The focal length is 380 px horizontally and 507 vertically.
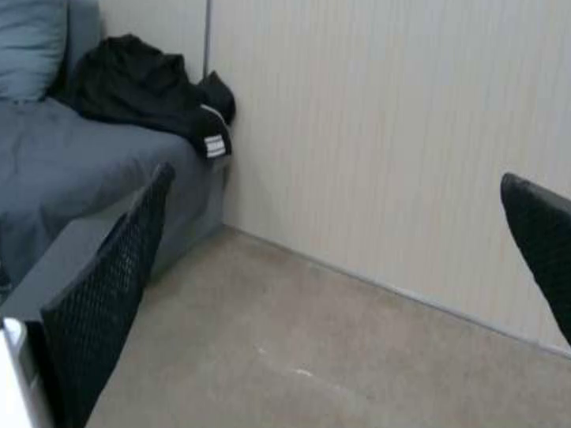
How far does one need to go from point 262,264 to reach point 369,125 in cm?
45.3

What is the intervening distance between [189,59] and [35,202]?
0.746 meters

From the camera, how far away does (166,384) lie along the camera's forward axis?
0.790 m

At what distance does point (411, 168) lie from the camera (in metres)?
1.090

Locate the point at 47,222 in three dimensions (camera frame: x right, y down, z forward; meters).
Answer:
(-0.412, 0.010, 0.697)

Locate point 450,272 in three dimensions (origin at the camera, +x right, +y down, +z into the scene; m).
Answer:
(0.474, 0.128, 1.088)

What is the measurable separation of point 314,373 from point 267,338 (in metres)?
0.139

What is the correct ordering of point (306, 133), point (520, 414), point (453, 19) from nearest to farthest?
point (520, 414)
point (453, 19)
point (306, 133)

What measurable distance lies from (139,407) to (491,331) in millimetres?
897

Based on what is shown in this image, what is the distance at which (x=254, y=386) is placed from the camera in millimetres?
806

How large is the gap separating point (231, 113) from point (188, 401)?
73.5 cm

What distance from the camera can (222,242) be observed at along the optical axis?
130.4 centimetres

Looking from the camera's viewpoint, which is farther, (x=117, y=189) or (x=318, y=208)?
(x=318, y=208)

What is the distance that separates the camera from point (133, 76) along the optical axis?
1.219m

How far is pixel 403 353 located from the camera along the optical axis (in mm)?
936

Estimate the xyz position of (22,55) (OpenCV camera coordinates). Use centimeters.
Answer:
(-79.9, -36.3, 120.8)

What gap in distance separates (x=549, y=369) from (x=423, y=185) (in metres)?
0.468

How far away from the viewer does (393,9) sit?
1.037 meters

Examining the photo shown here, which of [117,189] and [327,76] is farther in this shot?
[327,76]

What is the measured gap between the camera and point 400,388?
839 millimetres

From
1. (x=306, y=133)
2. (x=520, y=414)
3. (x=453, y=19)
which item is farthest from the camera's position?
(x=306, y=133)

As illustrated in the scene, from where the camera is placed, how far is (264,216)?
1.320m

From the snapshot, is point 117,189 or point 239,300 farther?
point 239,300
